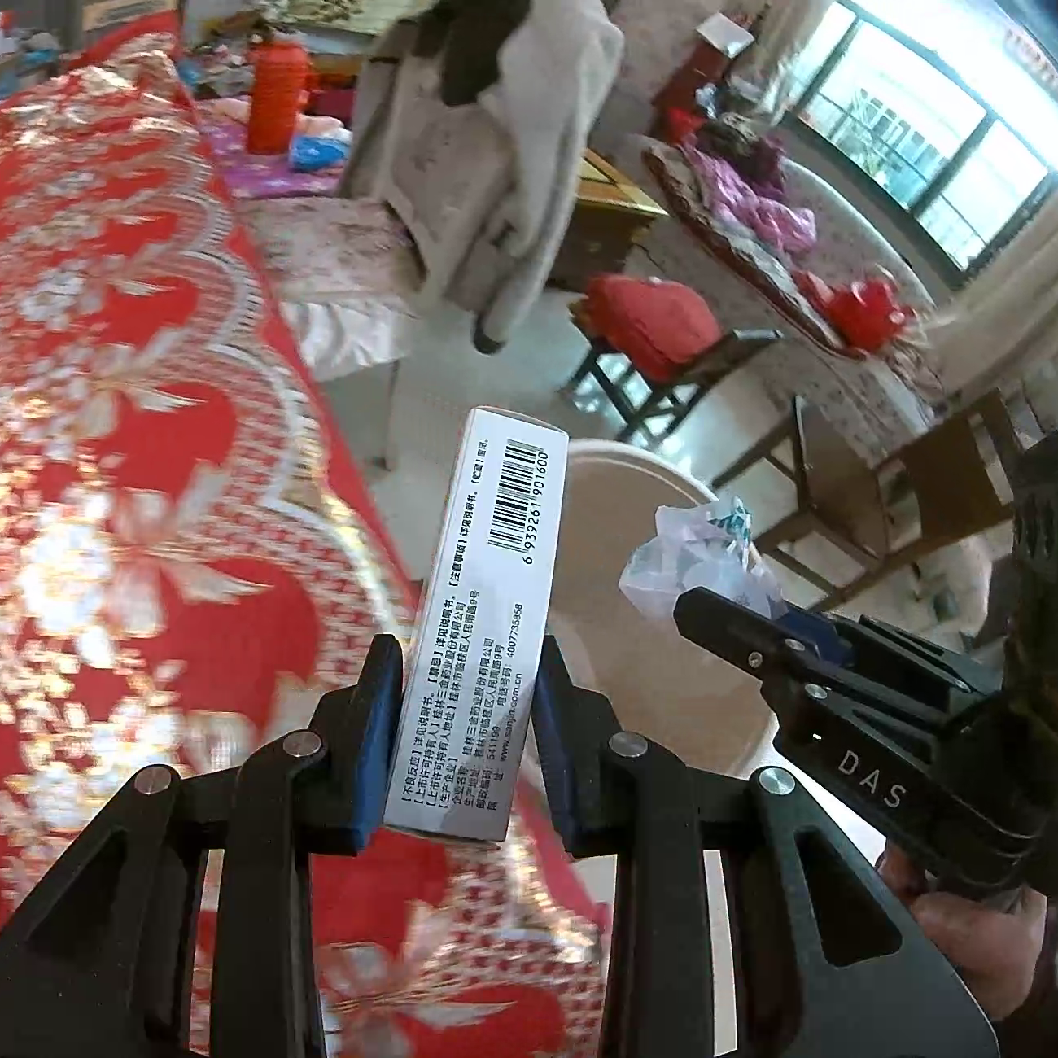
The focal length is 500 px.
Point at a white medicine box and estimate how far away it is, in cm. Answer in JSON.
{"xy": [483, 619], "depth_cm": 10.3}
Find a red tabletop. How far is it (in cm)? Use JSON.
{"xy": [63, 408], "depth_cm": 19.1}
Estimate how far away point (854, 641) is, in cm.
14.1
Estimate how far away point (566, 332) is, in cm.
154.3
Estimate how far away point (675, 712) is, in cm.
40.3
